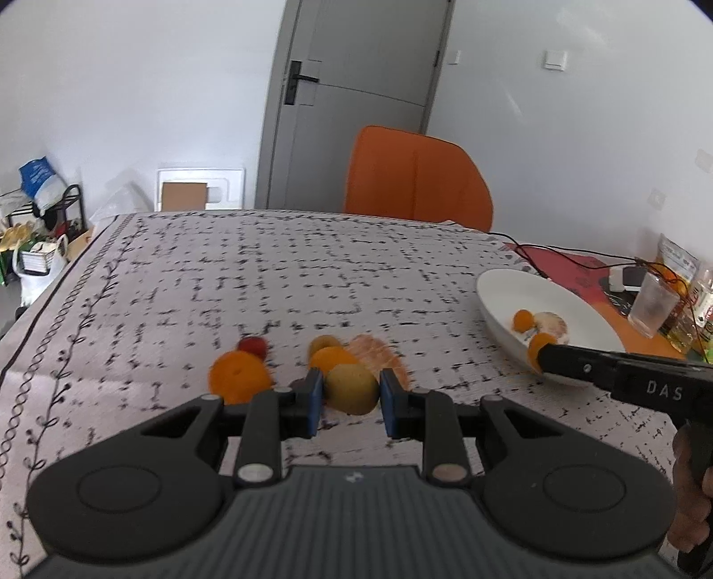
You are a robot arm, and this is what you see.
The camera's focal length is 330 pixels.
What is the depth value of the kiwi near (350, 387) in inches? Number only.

5.4

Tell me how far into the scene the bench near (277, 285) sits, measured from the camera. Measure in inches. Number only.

13.0

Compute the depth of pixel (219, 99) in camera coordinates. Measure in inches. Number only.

51.0

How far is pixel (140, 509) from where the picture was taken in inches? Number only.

1.6

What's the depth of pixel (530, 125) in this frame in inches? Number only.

39.5

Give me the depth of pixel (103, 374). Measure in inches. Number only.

7.4

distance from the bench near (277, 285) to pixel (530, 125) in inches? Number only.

47.0

